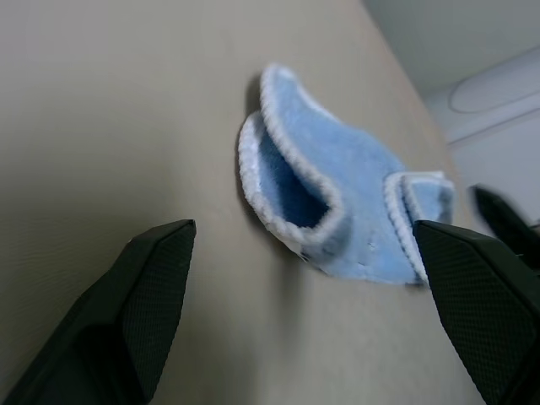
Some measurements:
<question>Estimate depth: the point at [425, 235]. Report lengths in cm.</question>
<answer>Around 9.7 cm</answer>
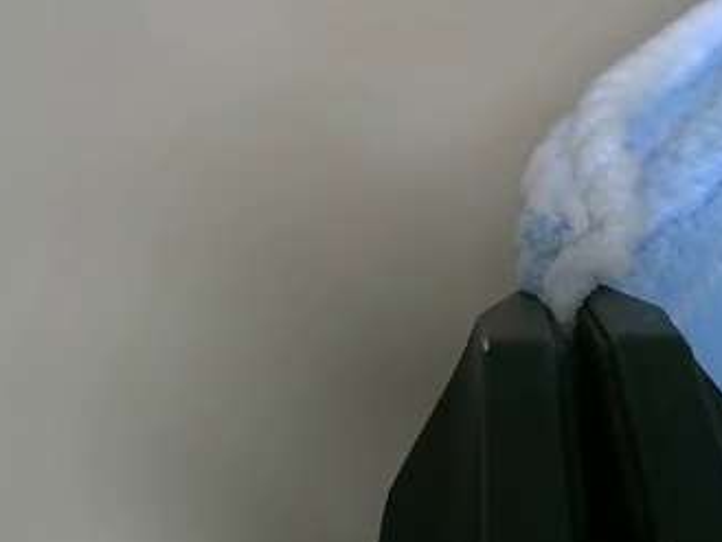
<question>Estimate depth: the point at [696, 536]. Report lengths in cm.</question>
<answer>Around 5.8 cm</answer>
